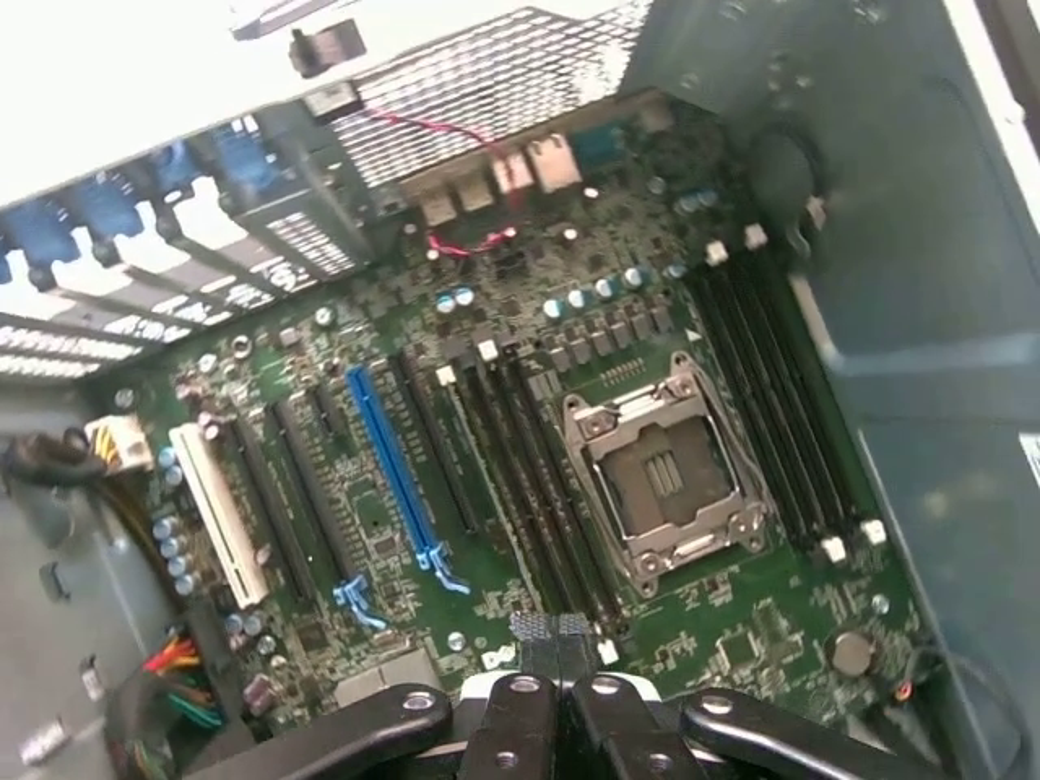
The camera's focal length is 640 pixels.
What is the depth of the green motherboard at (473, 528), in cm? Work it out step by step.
Physical span: about 30.7 cm
Edges: (234, 643), (818, 364)
Apparent span = sqrt((818 - 234)^2 + (643 - 364)^2) = 647 px
Distance = focal length * physical span / apparent span = 640 * 30.7 / 647 = 30.4 cm
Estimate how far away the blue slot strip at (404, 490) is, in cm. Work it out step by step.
Physical span: about 11.2 cm
Edges: (348, 370), (451, 591)
Apparent span = sqrt((451 - 348)^2 + (591 - 370)^2) = 244 px
Distance = focal length * physical span / apparent span = 640 * 11.2 / 244 = 29.4 cm
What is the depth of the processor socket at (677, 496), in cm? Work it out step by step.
Physical span: about 8.5 cm
Edges: (634, 391), (702, 556)
Apparent span = sqrt((702 - 634)^2 + (556 - 391)^2) = 178 px
Distance = focal length * physical span / apparent span = 640 * 8.5 / 178 = 30.6 cm
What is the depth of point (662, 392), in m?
0.308
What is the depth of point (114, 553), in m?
0.279
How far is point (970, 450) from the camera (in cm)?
23.7
